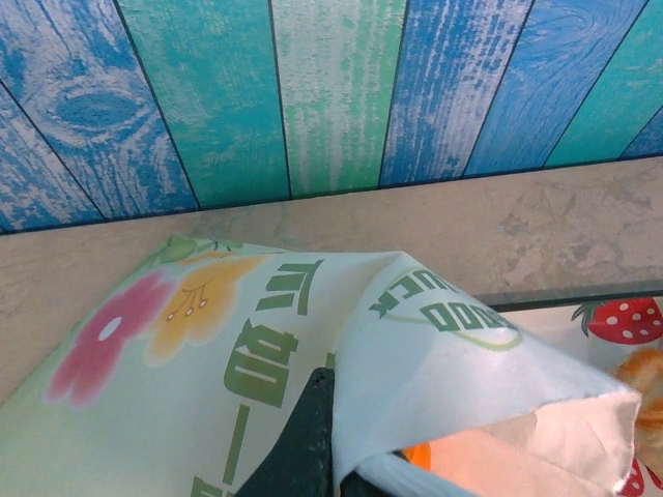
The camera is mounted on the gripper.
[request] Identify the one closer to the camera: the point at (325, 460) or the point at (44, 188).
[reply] point at (325, 460)
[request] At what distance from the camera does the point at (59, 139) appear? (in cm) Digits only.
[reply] 32.1
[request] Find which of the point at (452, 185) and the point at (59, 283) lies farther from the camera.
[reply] point at (452, 185)
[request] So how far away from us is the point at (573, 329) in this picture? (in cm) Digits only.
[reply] 33.8
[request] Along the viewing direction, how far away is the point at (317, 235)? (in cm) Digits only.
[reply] 38.4
